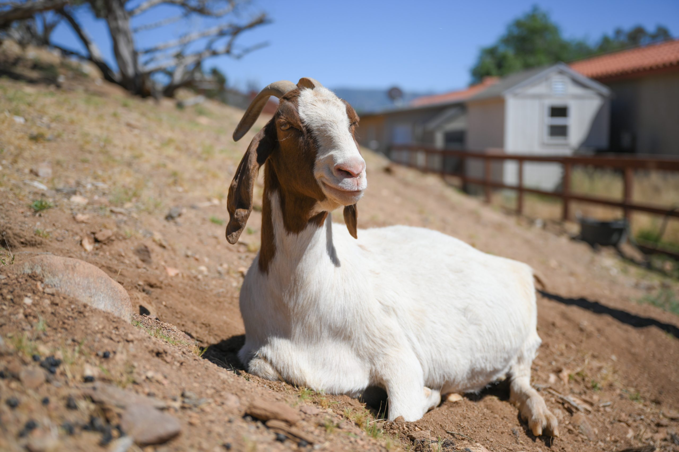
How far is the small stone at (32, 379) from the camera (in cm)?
171.6
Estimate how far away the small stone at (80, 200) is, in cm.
464.5
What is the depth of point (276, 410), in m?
2.05
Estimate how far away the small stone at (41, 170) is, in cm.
492.2
